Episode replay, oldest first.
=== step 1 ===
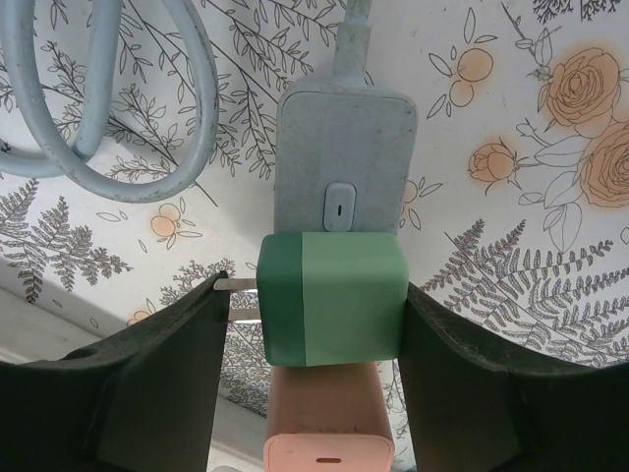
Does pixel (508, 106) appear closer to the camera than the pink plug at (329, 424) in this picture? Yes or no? No.
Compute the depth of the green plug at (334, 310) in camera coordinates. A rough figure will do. About 12 cm.
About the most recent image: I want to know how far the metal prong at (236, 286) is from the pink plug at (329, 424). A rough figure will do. About 6 cm.
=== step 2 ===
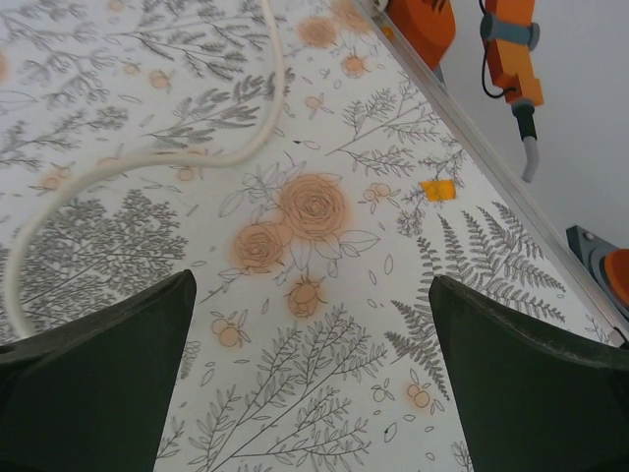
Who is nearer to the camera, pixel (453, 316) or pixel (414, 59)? Pixel (453, 316).
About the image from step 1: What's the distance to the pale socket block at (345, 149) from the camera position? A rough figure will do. About 12 cm.
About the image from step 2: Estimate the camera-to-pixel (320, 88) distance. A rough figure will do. About 27 cm.
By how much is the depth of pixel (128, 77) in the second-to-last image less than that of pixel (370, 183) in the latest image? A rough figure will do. 12 cm.
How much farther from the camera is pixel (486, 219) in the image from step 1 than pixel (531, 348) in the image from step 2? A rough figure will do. 9 cm.
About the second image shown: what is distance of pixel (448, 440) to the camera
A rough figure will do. About 21 cm.
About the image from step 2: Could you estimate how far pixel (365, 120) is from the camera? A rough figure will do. About 27 cm.
